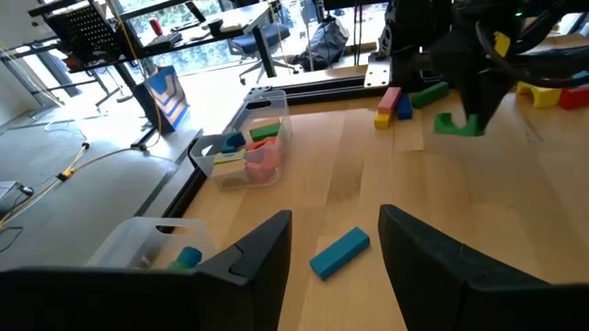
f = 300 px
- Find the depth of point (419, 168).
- 44.2 centimeters.
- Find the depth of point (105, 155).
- 273.6 centimeters.
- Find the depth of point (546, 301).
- 4.0 centimeters.
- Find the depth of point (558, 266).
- 29.4 centimeters.
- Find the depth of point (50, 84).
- 376.2 centimeters.
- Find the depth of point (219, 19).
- 200.9 centimeters.
